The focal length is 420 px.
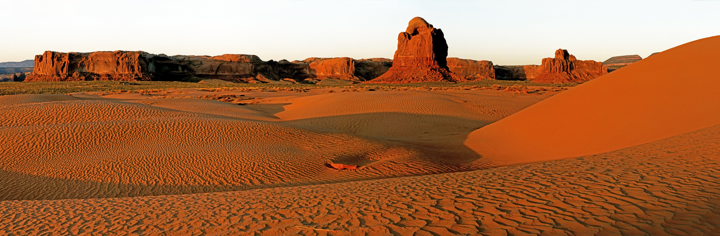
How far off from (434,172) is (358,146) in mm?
2667

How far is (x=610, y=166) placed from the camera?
4.90 metres

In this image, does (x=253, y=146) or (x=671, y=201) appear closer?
(x=671, y=201)

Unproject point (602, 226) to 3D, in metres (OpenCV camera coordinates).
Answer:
(1.66, 0.75, 2.91)

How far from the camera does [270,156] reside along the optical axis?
8250mm

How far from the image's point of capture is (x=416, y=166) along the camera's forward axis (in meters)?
7.84

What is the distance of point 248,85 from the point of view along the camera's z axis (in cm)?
6438

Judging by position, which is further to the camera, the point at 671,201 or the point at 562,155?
the point at 562,155

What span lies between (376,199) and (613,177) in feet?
7.93

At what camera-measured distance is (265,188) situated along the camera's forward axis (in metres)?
5.36

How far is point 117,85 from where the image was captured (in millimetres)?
55375

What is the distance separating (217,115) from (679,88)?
40.5ft

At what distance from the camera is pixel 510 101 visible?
22.1 metres

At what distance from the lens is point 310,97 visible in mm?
24438

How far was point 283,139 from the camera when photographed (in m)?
10.0

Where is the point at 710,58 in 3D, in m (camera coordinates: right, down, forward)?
(8.03, -1.35, 9.72)

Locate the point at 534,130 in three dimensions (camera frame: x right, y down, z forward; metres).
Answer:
(4.41, 0.33, 10.70)

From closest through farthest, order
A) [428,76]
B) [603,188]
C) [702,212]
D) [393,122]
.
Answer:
[702,212] < [603,188] < [393,122] < [428,76]

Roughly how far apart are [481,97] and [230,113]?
1331 cm

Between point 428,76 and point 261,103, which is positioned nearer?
point 261,103

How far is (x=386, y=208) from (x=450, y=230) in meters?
0.79

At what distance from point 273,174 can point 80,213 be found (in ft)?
11.6

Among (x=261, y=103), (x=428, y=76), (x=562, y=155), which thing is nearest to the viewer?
(x=562, y=155)
